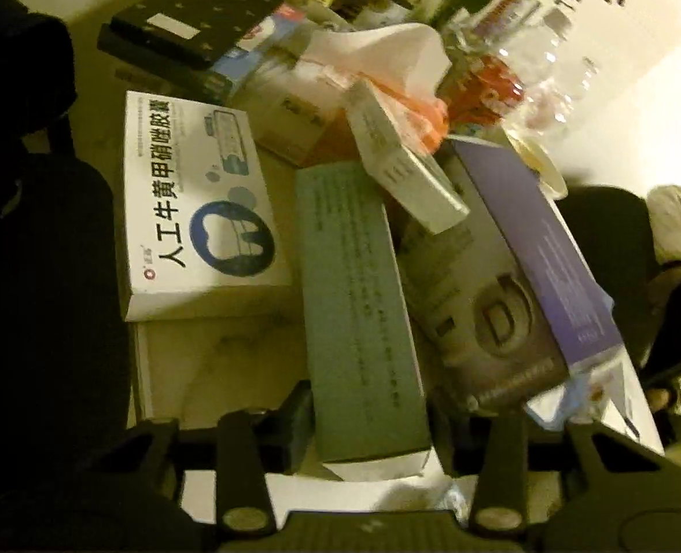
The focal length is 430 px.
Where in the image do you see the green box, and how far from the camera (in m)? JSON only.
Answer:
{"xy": [354, 305], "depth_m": 0.158}

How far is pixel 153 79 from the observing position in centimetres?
23.9

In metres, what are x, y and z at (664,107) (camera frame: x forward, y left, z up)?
(0.821, -0.820, 0.454)

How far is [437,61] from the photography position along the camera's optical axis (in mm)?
257

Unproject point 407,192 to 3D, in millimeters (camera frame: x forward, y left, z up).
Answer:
(183, -28, 36)

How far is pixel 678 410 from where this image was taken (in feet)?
2.410

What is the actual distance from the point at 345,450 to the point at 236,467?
0.058 metres

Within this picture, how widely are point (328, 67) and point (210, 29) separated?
83 mm

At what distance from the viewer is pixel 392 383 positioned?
0.454ft

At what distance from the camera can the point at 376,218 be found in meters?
0.181

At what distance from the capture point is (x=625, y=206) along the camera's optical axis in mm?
863

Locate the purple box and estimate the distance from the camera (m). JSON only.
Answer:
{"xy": [514, 281], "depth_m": 0.201}

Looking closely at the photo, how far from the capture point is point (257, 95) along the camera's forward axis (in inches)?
11.09

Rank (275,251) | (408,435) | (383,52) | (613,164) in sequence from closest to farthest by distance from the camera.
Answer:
(408,435)
(275,251)
(383,52)
(613,164)

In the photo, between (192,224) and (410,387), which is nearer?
(410,387)

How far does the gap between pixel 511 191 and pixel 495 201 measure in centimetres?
1.9

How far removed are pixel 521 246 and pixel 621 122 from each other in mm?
960

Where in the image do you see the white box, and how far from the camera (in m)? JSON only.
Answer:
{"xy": [195, 206], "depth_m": 0.187}

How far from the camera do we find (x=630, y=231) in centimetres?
84.6

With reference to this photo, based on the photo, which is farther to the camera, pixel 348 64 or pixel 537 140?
pixel 537 140
